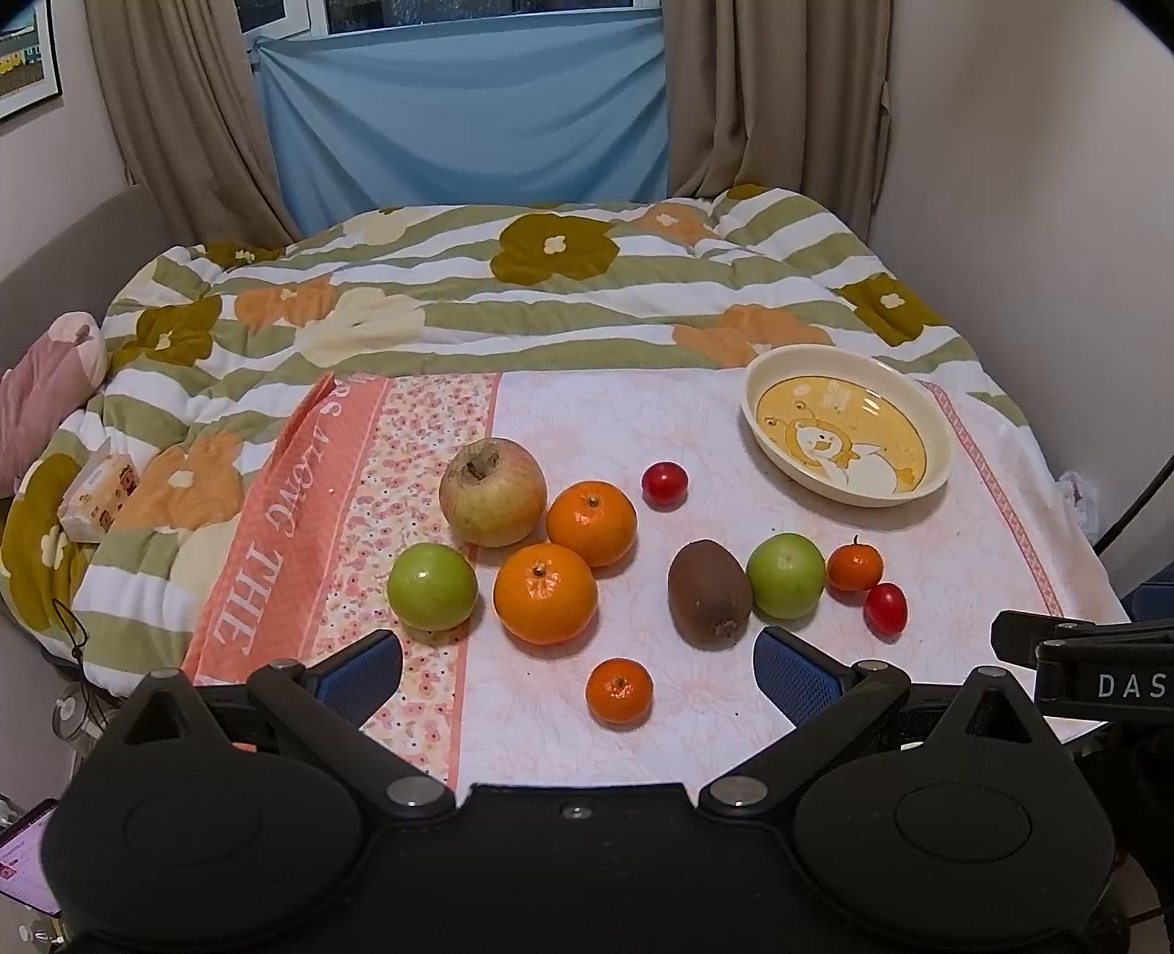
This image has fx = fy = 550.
Question: Jaw opening for the small orange at (544,591)?
Answer: about 6.2 cm

Question: Jaw opening for the brown kiwi?
Answer: about 5.1 cm

Question: How far is the cream bowl from me, looking through this camera?
Answer: about 44.8 cm

Question: Quick one: depth of the small orange at (544,591)?
Answer: about 31.1 cm

